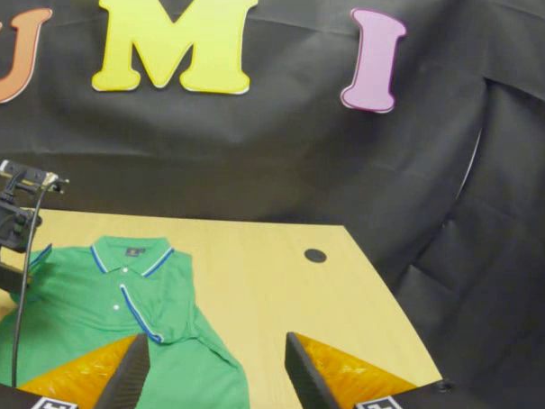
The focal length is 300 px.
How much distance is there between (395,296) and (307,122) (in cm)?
76.8

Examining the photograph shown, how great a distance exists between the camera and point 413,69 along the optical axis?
611 millimetres

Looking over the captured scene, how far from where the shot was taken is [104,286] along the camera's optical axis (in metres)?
0.437

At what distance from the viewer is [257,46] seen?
1.800ft

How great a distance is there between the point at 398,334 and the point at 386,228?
0.454 m

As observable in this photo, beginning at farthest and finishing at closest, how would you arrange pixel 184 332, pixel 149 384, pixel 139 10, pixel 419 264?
pixel 419 264 > pixel 139 10 > pixel 184 332 > pixel 149 384

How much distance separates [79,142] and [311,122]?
0.552m

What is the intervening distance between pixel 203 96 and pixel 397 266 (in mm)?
846

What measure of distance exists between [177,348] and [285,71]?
0.642m

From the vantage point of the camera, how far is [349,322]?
1.557 ft

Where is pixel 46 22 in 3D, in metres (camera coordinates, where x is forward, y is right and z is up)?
(0.377, -0.487, 0.508)

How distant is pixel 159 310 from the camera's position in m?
0.416

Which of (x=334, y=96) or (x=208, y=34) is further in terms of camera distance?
(x=334, y=96)

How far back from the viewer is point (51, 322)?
317 mm

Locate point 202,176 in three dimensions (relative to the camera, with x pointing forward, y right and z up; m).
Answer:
(0.676, -0.166, 0.078)

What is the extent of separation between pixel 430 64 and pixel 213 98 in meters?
0.593

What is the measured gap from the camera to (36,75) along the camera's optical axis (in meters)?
0.439

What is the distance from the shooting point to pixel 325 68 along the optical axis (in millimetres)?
592

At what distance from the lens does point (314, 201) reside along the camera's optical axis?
0.776 meters

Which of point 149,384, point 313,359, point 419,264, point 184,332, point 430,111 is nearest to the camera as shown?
point 313,359

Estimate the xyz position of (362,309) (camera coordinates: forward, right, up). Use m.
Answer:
(0.515, 0.185, -0.227)

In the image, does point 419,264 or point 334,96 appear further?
point 419,264

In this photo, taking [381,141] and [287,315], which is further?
[381,141]
